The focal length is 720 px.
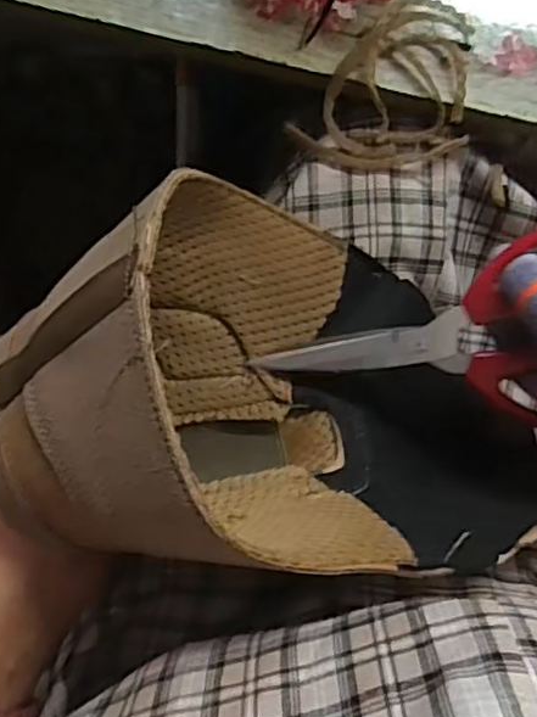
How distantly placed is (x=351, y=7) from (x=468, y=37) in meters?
0.059

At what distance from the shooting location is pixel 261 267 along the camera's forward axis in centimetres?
32.0

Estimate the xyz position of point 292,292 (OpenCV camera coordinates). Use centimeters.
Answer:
(1.1, -3.0, 32.5)

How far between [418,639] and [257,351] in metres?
0.156

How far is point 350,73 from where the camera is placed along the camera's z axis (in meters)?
0.340

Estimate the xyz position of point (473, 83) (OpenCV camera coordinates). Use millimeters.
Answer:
(99, -133, 346)

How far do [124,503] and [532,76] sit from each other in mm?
285

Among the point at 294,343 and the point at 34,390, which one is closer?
the point at 34,390

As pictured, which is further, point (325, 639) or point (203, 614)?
point (203, 614)

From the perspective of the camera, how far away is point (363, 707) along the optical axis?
7.50 inches

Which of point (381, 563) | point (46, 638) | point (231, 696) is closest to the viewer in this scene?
point (231, 696)

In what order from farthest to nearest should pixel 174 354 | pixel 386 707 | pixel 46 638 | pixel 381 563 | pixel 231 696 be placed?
pixel 174 354 → pixel 46 638 → pixel 381 563 → pixel 231 696 → pixel 386 707

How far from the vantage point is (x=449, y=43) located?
13.60 inches

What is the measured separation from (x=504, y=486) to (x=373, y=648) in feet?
0.462

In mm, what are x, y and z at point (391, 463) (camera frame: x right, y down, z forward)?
(55, 47, 319)

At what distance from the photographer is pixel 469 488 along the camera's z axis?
0.317m

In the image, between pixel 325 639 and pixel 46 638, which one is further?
pixel 46 638

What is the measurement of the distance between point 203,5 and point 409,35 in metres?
0.100

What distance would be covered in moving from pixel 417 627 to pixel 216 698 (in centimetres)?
6.2

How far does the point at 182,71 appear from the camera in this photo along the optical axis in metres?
0.725

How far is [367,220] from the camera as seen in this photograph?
1.151 ft

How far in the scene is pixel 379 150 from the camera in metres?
0.352

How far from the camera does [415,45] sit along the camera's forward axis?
34.8 cm
